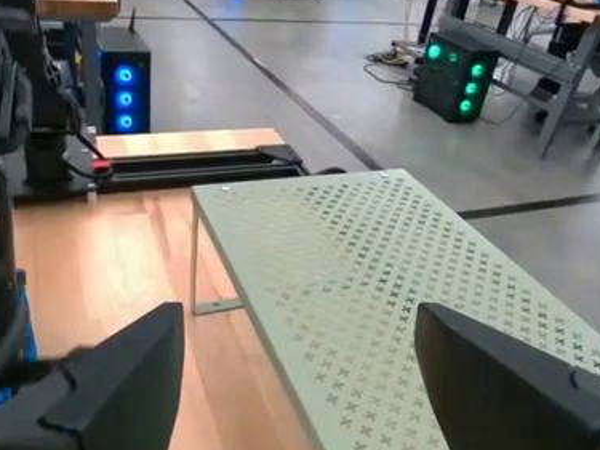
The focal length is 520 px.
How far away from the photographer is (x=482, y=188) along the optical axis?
9.128ft

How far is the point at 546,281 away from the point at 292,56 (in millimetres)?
2770

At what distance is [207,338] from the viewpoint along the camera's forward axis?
0.52 m

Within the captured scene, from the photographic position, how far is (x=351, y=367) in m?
0.31

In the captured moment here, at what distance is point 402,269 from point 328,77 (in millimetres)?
3684

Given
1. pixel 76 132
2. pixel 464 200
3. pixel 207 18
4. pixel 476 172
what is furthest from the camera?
pixel 207 18

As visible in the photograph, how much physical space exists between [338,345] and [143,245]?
0.37m

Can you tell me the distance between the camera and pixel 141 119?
8.422 feet

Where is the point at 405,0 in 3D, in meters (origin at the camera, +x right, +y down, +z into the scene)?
(1.192, -2.551, 6.075)

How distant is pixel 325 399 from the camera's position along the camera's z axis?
290 millimetres

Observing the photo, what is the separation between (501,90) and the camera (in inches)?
161.33

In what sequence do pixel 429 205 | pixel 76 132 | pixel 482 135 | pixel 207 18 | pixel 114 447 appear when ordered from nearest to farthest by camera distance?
1. pixel 114 447
2. pixel 429 205
3. pixel 76 132
4. pixel 482 135
5. pixel 207 18

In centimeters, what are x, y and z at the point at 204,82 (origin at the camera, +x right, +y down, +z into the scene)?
(-65.0, -95.8, 347.8)

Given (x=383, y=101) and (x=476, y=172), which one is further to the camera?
(x=383, y=101)

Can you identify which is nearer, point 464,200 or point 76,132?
point 76,132

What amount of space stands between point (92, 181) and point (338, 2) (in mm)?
5839

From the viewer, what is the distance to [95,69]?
1.82m

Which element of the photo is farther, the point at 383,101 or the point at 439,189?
the point at 383,101

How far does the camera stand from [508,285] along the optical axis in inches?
16.06

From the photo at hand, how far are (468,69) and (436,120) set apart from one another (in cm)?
36.1

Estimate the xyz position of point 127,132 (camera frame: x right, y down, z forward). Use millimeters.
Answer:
(-874, -469, 2571)

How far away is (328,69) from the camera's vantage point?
4053 millimetres

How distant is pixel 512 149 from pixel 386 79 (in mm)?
1204
